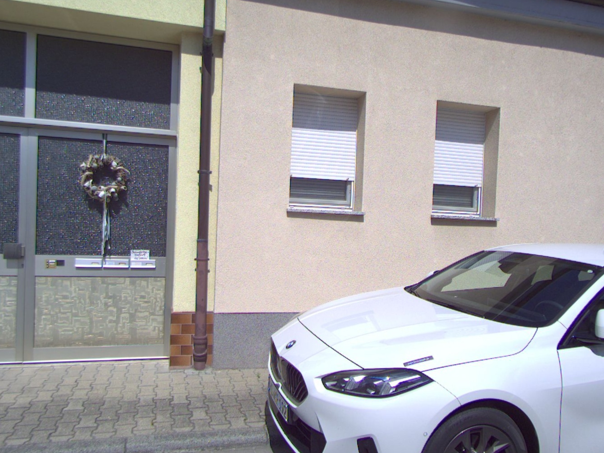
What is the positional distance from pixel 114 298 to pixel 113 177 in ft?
3.98

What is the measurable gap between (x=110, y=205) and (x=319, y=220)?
7.30 ft

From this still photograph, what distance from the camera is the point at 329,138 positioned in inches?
202

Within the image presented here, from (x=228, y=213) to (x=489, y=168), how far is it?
10.6 feet

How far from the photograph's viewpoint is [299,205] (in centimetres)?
503

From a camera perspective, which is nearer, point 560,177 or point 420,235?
point 420,235

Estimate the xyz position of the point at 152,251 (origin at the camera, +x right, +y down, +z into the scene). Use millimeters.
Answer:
(-1596, 260, 4625)

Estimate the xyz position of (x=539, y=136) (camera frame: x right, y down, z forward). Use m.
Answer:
(2.88, -1.05, 5.64)

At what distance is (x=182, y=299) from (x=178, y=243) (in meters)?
0.56

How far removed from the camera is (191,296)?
4.38 meters

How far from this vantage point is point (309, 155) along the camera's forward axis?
16.5ft

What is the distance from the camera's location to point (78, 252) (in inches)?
174

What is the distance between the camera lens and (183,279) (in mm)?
4459

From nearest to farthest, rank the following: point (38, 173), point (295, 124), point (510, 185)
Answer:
point (38, 173) < point (295, 124) < point (510, 185)

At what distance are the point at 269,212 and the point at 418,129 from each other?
1.95 meters

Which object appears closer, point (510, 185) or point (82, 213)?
point (82, 213)

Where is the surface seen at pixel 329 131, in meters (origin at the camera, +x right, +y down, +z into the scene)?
(0.31, -1.05, 5.15)

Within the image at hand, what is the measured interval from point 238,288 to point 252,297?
18 centimetres

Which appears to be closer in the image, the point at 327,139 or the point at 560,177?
the point at 327,139

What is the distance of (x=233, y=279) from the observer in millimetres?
4513

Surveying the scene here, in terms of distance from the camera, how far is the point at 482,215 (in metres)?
5.36

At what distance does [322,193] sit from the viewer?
5.17 m

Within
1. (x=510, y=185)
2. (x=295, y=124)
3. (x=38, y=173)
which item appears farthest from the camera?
(x=510, y=185)
